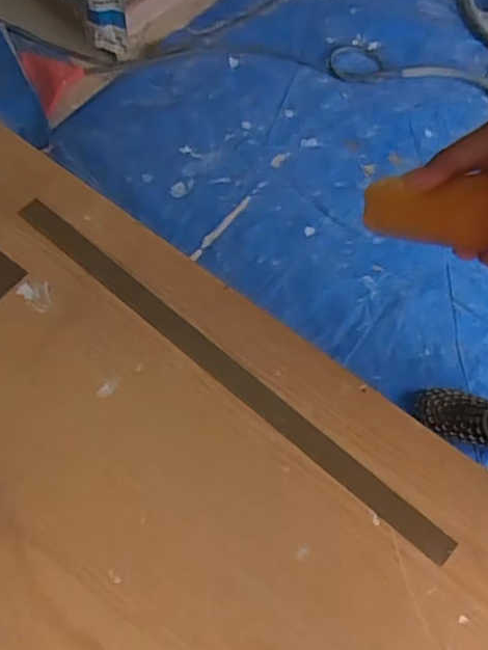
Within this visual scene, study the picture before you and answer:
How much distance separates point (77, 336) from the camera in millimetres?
612

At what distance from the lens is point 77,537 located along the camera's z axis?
1.681 ft

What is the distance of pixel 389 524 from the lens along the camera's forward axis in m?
0.528

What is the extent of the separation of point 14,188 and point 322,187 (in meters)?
0.905

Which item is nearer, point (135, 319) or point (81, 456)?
point (81, 456)

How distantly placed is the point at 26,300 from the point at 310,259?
859 mm

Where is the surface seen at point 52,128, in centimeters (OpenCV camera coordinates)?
(-50.9, -51.6, 161.4)

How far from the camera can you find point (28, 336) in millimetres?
610

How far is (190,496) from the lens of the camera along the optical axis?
1.748 ft

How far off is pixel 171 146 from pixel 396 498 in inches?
46.49

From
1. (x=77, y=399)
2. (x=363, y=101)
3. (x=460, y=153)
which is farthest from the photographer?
(x=363, y=101)

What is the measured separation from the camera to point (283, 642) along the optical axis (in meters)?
0.481

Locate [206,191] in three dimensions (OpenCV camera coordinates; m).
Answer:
(-0.093, -0.319, 1.465)

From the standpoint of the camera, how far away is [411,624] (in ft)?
1.606

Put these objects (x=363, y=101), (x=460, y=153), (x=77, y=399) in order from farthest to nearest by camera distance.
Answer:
(x=363, y=101) > (x=77, y=399) > (x=460, y=153)

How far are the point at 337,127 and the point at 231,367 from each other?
111.6cm

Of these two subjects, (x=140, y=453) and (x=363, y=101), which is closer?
(x=140, y=453)

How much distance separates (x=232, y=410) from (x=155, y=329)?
122 mm

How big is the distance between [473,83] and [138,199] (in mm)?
918

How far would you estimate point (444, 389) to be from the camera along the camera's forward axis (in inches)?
47.56

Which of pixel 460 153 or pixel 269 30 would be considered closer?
pixel 460 153

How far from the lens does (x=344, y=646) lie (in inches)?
18.97

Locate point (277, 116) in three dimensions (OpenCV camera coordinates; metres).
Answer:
(0.086, -0.529, 1.573)
